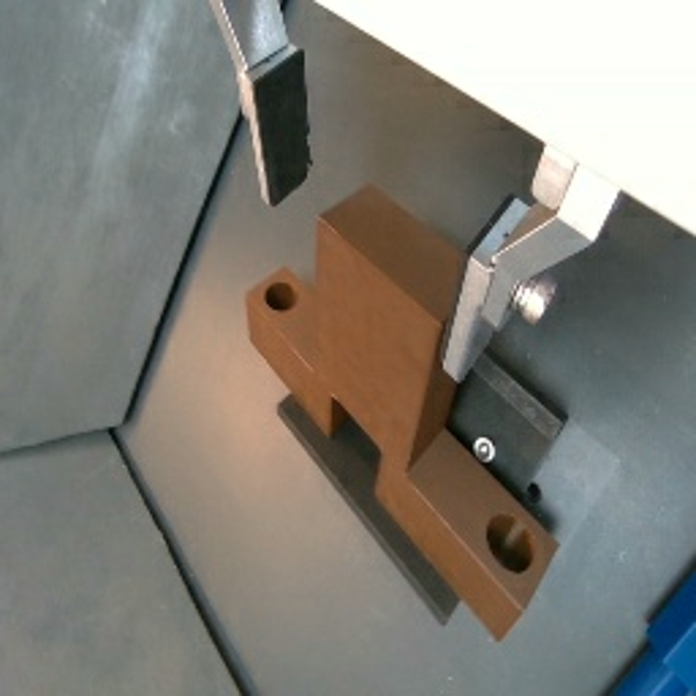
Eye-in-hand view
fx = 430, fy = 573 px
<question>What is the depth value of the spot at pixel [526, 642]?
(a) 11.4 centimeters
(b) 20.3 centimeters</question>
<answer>b</answer>
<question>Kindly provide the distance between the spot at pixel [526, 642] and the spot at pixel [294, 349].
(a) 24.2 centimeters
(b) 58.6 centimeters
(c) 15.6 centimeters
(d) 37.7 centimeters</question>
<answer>c</answer>
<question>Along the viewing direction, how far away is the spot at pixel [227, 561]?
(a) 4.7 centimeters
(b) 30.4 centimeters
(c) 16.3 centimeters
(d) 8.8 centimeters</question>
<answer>b</answer>
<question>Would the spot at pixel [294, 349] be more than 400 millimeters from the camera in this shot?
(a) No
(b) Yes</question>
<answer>a</answer>
